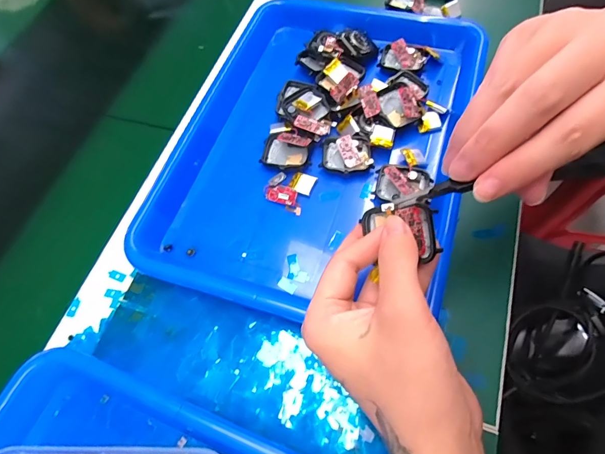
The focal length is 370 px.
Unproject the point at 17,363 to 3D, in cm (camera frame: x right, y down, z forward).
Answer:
(-73.3, 35.1, 101.4)

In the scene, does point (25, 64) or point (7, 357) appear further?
point (25, 64)

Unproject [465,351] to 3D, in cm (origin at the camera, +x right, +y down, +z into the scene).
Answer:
(12.1, 9.2, 27.2)

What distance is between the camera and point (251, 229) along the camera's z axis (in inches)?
12.81

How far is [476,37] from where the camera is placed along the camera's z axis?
0.357m

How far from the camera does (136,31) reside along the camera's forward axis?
47.21 inches

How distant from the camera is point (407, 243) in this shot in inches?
7.66

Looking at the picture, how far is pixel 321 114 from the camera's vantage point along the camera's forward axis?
34.3 centimetres

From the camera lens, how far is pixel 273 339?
0.285m

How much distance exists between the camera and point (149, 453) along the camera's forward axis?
0.205 metres

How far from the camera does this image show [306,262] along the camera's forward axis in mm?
305

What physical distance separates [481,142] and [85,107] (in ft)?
4.544

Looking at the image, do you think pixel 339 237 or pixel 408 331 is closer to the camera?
pixel 408 331

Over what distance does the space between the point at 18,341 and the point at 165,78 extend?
36.14 inches

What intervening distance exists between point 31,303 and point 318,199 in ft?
3.707

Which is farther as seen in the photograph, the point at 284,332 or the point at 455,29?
the point at 455,29

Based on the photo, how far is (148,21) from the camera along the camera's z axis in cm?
119.8

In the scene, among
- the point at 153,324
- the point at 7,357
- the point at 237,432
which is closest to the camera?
the point at 237,432

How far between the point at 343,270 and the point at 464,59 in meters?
0.297

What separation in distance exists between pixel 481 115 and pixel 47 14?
4.293 ft

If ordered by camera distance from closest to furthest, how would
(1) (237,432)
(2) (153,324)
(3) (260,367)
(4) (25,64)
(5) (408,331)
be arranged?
(5) (408,331), (1) (237,432), (3) (260,367), (2) (153,324), (4) (25,64)

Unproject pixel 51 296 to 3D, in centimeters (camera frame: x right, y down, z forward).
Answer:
(-74.1, 20.5, 115.5)

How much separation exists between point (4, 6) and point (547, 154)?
4.345 feet
